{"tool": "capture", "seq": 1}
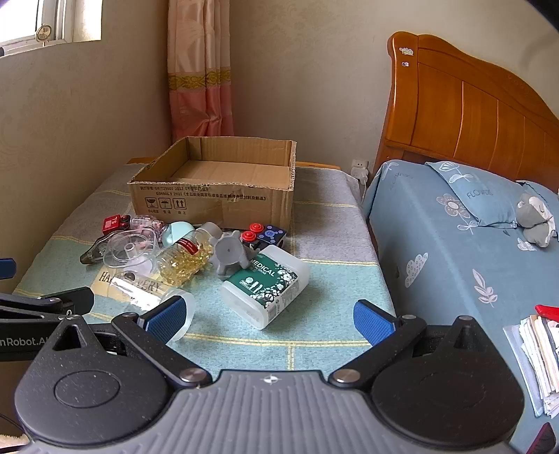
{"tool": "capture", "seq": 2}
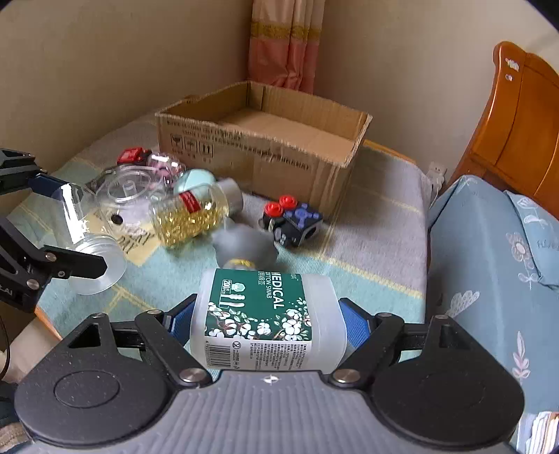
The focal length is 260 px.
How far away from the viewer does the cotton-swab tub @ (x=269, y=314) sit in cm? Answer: 12.0
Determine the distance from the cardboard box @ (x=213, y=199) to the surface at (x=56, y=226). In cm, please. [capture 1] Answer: 39.3
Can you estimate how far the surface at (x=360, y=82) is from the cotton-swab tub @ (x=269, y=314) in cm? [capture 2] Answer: 113.0
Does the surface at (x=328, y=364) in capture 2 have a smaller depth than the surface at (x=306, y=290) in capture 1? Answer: Yes
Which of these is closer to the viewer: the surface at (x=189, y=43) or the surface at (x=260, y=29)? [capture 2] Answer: surface at (x=189, y=43)
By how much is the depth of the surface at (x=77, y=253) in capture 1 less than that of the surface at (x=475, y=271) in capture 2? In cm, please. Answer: 17.3
